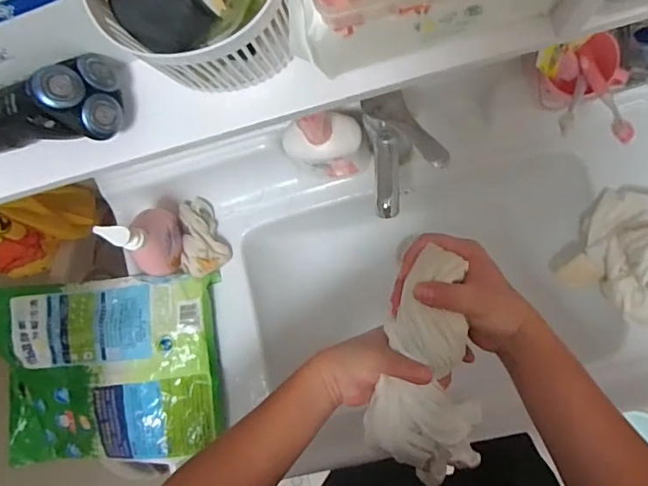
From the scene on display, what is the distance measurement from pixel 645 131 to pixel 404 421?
1.663 ft

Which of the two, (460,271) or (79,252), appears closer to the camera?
(460,271)

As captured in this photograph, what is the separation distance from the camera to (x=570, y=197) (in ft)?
2.24

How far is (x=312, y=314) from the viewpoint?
0.74m

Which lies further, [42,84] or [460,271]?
[460,271]

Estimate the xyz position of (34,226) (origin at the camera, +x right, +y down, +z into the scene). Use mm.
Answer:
(-399, -23, 704)

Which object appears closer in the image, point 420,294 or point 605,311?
point 420,294

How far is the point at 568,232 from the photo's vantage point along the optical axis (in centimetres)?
69.2

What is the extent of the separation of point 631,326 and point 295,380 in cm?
43.8

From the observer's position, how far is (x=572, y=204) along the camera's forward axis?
684 mm

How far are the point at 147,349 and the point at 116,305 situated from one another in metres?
0.07

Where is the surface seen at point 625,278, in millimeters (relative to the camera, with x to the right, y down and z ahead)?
(367, 43, 601)

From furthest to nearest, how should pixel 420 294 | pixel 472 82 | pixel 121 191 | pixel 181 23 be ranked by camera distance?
pixel 121 191 → pixel 472 82 → pixel 420 294 → pixel 181 23

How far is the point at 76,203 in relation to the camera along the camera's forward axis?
2.440ft

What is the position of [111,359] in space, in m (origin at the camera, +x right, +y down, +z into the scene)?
(-0.283, 0.155, 0.680)

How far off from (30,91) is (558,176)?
0.63 metres

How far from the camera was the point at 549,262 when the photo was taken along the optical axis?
717 mm

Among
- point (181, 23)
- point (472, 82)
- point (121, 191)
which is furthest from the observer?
point (121, 191)

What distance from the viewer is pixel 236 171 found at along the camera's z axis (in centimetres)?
71.5

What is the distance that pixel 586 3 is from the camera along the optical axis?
0.29 meters

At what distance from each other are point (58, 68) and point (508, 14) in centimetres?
28.8

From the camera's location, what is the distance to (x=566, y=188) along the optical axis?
0.69m

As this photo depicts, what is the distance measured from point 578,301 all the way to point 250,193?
485 mm
